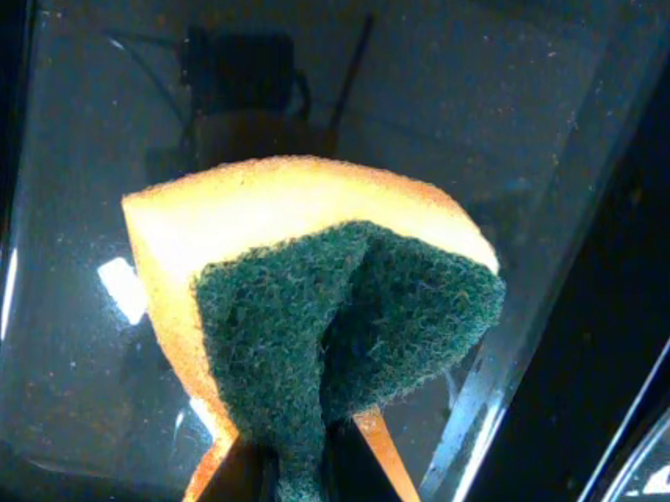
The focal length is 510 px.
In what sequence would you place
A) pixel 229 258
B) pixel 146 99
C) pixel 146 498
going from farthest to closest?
pixel 146 498, pixel 146 99, pixel 229 258

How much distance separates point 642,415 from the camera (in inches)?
7.21

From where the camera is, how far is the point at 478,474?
197mm

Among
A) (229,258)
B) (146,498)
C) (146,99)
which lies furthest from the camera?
(146,498)

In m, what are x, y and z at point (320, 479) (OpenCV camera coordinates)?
(-0.002, 0.036, 0.080)

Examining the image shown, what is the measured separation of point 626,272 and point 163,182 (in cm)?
13.8

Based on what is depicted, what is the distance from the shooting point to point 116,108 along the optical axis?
133mm

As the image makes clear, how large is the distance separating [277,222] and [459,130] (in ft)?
0.333

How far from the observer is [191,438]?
17.3 cm

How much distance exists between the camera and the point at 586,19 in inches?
5.99

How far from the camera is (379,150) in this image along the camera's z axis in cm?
15.2

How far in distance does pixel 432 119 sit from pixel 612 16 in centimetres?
6.0

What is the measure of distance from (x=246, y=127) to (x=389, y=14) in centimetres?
5.0

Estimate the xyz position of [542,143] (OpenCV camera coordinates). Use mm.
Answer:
(64, -34, 163)

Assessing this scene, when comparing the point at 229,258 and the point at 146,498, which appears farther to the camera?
the point at 146,498

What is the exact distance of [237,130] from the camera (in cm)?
14.2

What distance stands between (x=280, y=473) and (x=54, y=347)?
0.360ft

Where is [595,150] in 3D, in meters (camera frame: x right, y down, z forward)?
(0.082, -0.032, 0.166)

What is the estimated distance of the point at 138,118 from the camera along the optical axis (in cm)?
13.5

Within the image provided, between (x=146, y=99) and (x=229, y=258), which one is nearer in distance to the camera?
(x=229, y=258)

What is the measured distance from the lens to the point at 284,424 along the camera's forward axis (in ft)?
0.242

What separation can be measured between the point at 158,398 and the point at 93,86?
0.100 metres
